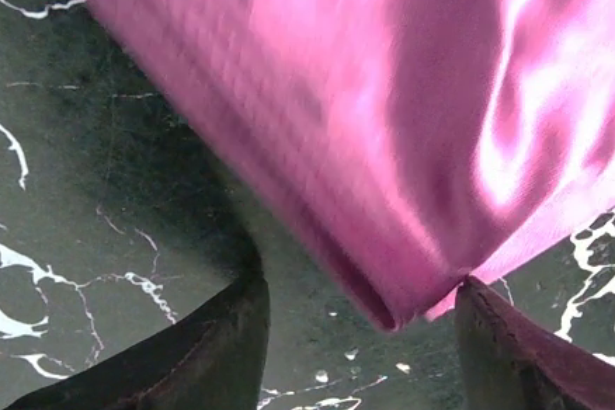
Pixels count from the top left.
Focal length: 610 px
Please report the distance between the lens and the cloth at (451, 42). In cm, please. Tell me briefly.
=> 11.2 cm, roughly.
Do you need to move left to be aligned with the cloth?
=> No
